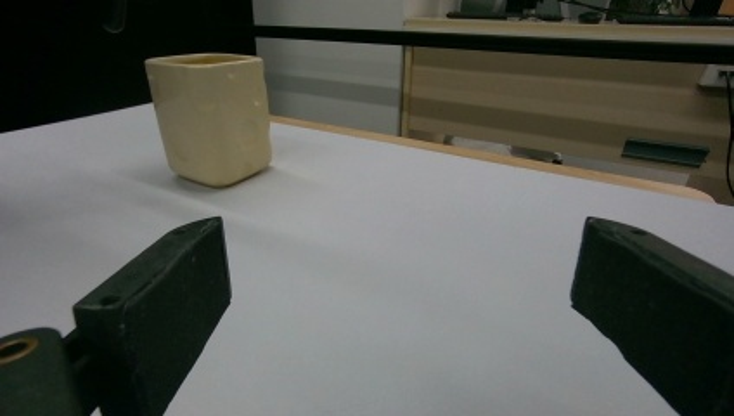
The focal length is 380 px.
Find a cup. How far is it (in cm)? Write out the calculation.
Pixel: (206, 85)
Edges: (160, 125), (267, 114)
Apparent size = sqrt((267 - 160)^2 + (125 - 114)^2) = 108 px
True size: about 9.5 cm
Depth = focal length * true size / apparent size = 380 * 9.5 / 108 = 33.4 cm
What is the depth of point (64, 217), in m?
0.297
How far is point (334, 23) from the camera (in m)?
1.500
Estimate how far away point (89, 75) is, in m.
0.888
